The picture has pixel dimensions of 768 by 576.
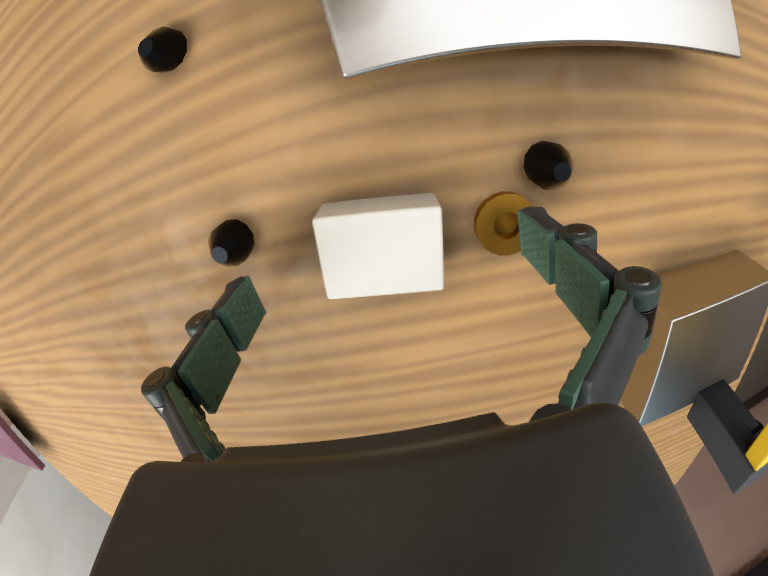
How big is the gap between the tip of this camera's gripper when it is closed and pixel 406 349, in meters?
0.080

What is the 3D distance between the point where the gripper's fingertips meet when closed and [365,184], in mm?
43

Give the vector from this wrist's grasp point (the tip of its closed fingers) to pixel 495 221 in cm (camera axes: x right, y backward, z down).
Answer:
(6.2, -1.4, -2.5)

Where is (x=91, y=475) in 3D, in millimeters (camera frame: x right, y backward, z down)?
(-519, -397, 332)

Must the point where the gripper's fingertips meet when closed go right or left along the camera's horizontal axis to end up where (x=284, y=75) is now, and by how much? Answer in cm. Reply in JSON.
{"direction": "left", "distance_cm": 4.9}

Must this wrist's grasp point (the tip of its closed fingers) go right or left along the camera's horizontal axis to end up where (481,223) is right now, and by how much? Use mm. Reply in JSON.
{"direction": "right", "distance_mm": 52}

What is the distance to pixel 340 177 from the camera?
0.173 m

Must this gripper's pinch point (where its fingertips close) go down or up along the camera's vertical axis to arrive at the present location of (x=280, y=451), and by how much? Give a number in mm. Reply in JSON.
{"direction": "down", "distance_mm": 41}

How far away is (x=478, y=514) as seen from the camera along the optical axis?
0.110 ft

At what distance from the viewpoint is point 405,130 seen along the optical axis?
0.527 feet

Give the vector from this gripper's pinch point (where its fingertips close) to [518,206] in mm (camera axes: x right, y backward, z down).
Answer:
(72, -3, -31)

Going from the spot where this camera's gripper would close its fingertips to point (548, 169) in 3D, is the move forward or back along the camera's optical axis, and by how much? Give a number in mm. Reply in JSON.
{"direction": "back", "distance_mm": 20}

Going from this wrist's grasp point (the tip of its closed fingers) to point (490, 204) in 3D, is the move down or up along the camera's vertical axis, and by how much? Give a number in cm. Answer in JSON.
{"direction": "up", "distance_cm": 3.2}

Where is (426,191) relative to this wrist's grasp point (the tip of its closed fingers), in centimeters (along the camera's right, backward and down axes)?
(2.3, -0.6, -3.8)

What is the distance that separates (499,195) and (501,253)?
0.110 ft

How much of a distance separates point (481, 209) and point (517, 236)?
27 millimetres

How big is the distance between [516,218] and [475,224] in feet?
0.083

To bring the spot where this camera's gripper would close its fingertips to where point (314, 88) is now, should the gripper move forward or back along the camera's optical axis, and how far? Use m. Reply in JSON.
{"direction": "back", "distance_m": 0.020}

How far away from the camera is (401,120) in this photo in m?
0.158

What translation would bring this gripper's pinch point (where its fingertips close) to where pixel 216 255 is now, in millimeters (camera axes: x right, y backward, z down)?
(-89, -1, -5)
